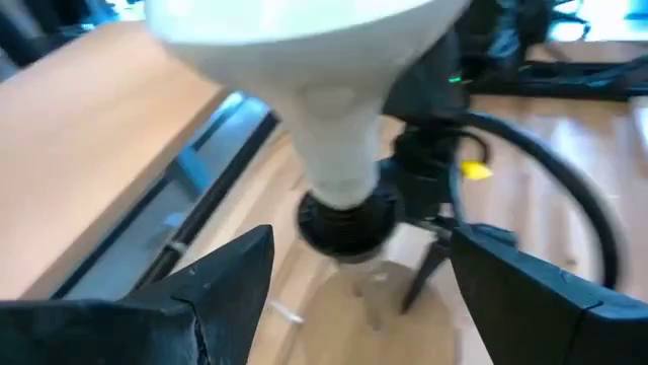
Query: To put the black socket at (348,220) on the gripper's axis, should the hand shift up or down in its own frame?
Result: The gripper should go down.
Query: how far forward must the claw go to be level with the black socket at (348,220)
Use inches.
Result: 3.2 inches in the pointing direction.
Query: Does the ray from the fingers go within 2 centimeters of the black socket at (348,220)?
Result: No
